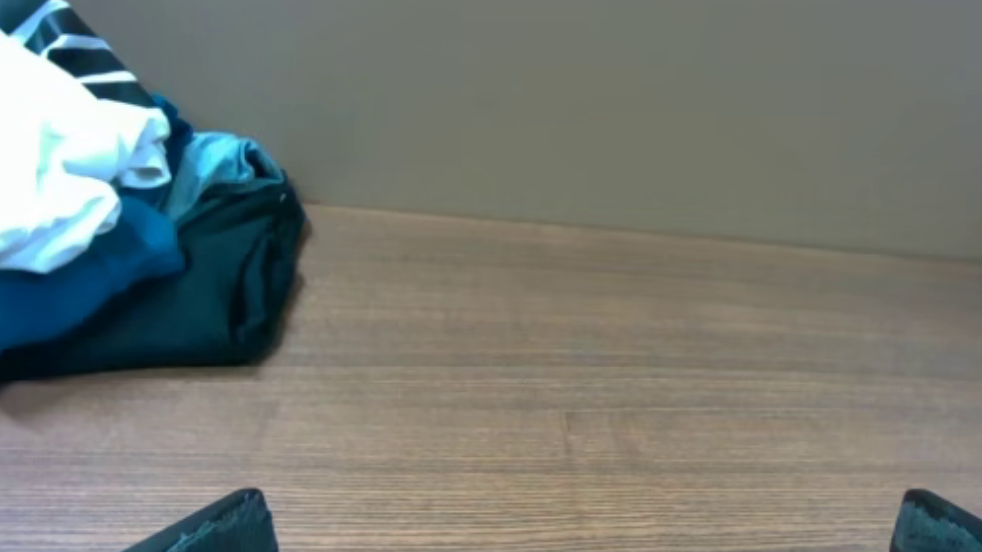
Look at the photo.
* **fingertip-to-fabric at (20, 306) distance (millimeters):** 352
